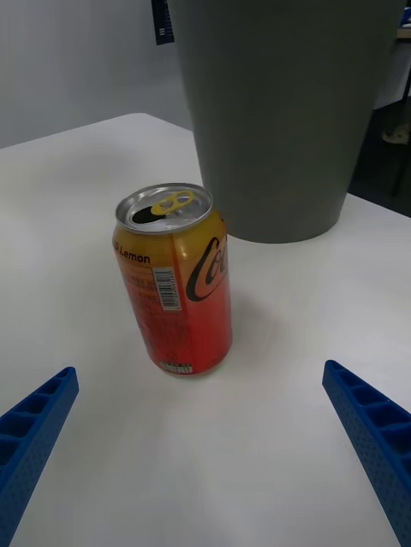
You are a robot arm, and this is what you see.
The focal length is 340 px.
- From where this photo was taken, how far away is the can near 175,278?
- The camera is separated from the can near 175,278 by 0.179 m.
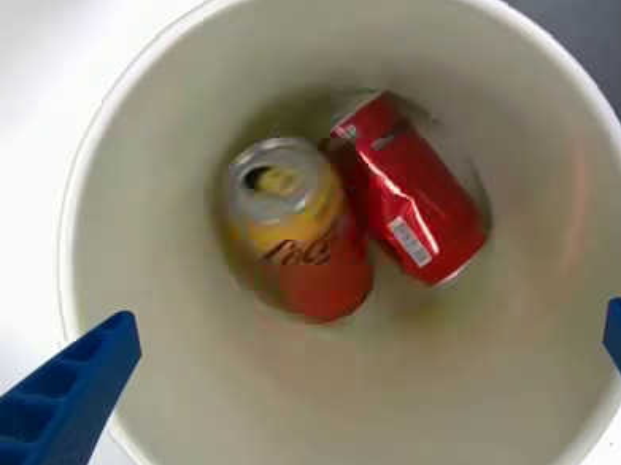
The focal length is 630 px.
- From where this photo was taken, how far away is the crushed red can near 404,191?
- The camera is separated from the crushed red can near 404,191 by 0.380 m.
